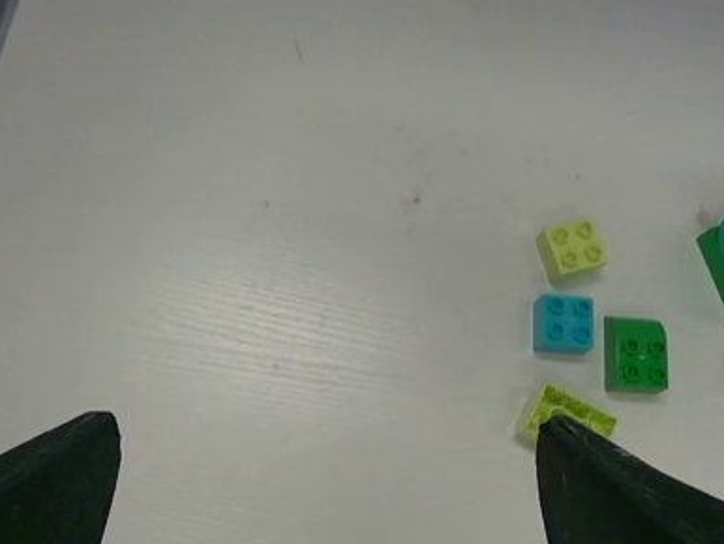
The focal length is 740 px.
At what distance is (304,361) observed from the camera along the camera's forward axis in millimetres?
435

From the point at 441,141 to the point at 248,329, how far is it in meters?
0.178

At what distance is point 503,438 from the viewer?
428 millimetres

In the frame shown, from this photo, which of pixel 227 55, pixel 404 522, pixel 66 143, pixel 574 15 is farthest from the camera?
pixel 574 15

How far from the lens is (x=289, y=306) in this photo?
44.6 centimetres

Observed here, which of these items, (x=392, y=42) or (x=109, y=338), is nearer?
(x=109, y=338)

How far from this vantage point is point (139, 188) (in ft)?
1.527

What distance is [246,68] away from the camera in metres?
0.501

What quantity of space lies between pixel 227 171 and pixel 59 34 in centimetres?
15.3

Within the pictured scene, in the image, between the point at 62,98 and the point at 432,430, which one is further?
the point at 62,98

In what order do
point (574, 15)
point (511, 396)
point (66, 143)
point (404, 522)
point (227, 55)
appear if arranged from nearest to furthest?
point (404, 522) < point (511, 396) < point (66, 143) < point (227, 55) < point (574, 15)

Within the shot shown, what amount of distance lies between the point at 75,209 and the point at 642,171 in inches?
14.45

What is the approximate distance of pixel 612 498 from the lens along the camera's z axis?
102mm

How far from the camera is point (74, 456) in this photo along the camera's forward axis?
122 millimetres

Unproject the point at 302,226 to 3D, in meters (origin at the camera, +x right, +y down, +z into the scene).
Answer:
(-0.037, -0.028, 0.465)

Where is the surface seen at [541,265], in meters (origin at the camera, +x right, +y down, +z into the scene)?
(0.113, -0.003, 0.467)

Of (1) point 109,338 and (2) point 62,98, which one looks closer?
(1) point 109,338

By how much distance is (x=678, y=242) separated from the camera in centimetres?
48.1

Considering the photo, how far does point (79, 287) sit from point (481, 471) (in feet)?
0.865

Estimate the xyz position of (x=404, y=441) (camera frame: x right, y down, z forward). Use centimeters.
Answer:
(2.5, 9.9, 42.3)

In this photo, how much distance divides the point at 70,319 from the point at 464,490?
25.4cm

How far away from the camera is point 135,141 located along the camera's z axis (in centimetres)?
47.7

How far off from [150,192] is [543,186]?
0.251 metres
